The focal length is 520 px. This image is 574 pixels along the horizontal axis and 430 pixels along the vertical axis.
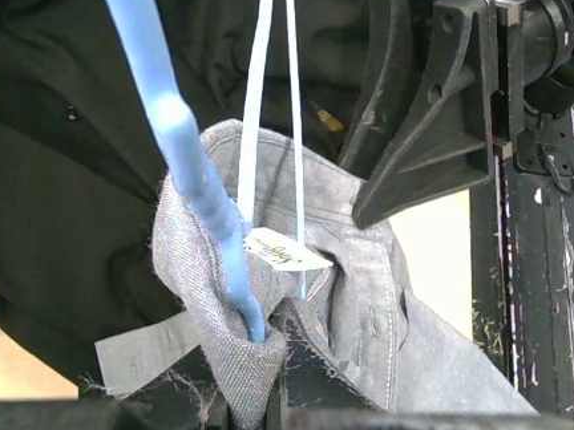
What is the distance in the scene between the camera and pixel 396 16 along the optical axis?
0.885 feet

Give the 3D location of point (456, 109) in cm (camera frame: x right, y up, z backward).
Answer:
(8.8, 5.5, -26.7)

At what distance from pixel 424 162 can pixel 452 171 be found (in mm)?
29

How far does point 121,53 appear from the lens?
422 millimetres

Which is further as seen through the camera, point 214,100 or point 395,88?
point 214,100

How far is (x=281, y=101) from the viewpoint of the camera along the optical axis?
45.3cm

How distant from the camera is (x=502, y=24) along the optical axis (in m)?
0.237

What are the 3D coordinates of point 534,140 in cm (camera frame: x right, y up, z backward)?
(27.8, 8.4, -57.4)

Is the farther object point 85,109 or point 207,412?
point 85,109

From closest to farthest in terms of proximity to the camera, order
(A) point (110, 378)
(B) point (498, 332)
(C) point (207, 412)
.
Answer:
(C) point (207, 412) → (A) point (110, 378) → (B) point (498, 332)

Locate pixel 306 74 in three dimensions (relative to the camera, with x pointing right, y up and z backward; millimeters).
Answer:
(16, 116, -431)

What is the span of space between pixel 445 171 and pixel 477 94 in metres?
0.050

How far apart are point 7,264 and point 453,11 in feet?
1.161

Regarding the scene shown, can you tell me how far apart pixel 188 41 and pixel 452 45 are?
264 millimetres

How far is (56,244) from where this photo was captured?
1.321ft

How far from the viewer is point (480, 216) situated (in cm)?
55.0

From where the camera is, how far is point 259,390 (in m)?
0.083

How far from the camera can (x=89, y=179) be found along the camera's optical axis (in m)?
0.403

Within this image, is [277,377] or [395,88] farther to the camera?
[395,88]

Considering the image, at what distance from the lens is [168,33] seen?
428 millimetres

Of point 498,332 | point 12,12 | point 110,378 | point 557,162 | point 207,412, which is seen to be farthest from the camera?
point 557,162

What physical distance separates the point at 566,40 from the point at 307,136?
9.10 inches

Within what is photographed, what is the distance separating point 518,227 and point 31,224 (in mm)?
465
